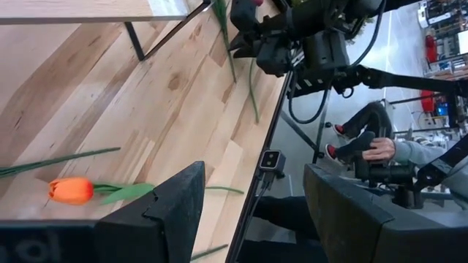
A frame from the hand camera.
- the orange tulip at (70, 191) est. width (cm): 3.1
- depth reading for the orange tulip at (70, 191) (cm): 27.5
